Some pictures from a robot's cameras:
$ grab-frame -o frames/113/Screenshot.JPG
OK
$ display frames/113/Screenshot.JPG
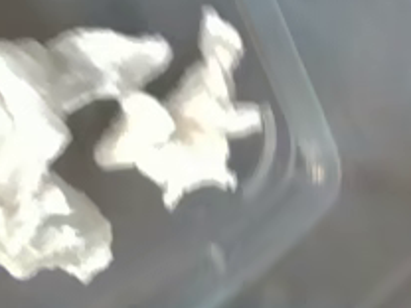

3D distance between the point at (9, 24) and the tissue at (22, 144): 0.06 m
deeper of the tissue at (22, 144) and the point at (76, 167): the point at (76, 167)
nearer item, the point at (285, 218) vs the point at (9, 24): the point at (9, 24)
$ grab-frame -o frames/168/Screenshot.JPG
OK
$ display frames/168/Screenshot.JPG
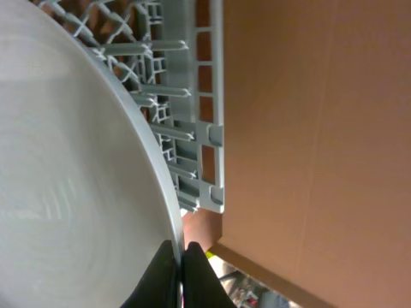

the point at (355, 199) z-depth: 0.43 m
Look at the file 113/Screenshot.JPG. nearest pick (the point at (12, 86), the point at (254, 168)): the point at (12, 86)
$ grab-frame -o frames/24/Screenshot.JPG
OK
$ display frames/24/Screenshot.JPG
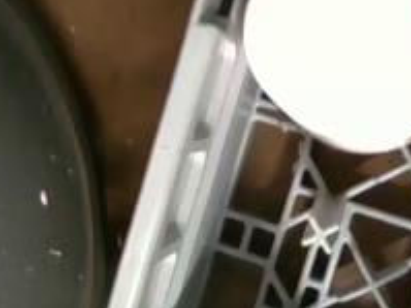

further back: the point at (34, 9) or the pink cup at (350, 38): the point at (34, 9)
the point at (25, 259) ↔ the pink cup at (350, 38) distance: 0.21 m
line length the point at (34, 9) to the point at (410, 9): 0.21 m
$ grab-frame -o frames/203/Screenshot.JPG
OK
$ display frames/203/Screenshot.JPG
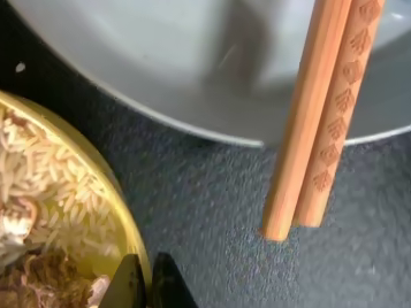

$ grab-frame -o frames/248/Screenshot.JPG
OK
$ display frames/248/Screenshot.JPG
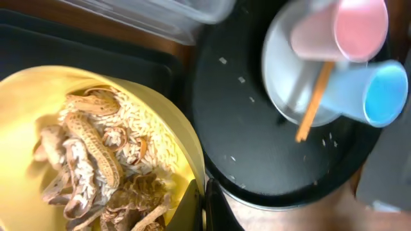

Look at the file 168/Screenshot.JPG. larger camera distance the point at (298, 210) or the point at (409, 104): the point at (298, 210)
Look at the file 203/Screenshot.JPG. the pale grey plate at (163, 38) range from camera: 0.11 m
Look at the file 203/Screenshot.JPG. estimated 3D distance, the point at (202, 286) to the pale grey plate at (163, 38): 0.09 m
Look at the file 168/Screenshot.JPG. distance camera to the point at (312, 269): 0.52 m
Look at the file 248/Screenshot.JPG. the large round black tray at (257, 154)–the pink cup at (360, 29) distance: 0.20 m
